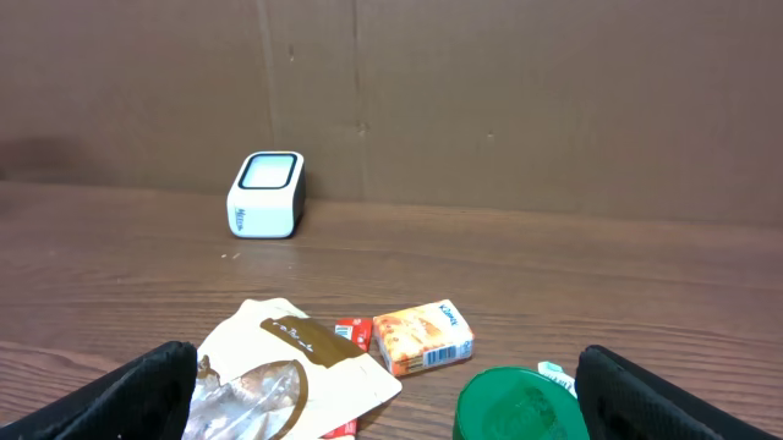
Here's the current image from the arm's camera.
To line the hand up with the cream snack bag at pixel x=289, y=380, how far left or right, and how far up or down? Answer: Left by 7.0 centimeters and down by 14.9 centimeters.
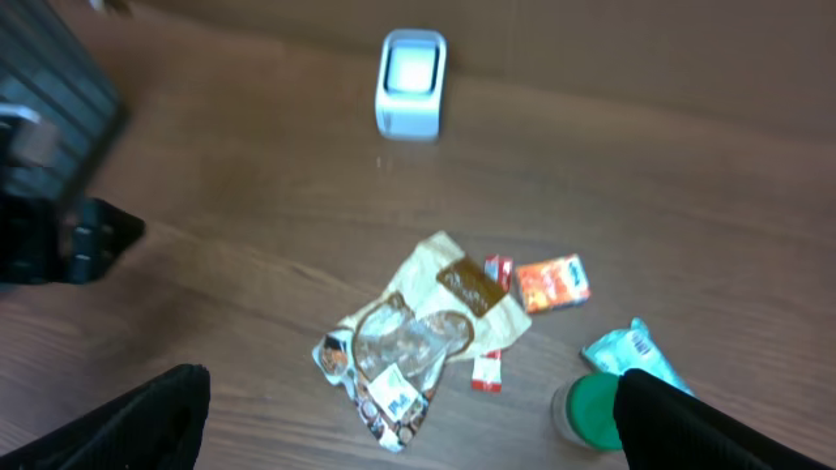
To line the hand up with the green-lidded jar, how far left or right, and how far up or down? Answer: Right by 15.2 centimeters and down by 22.2 centimeters.
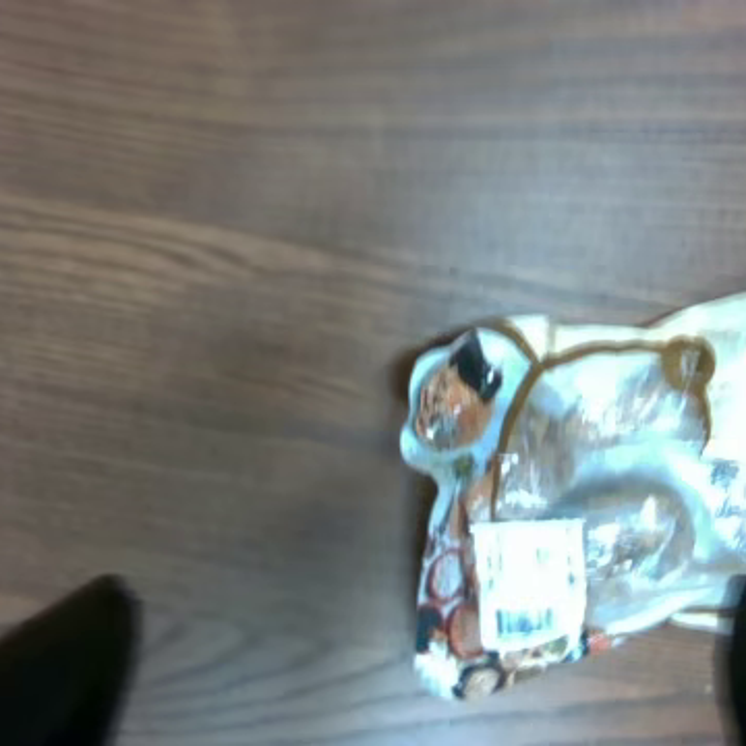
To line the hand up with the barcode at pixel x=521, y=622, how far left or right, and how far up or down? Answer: Right by 3.9 centimeters and down by 12.3 centimeters.
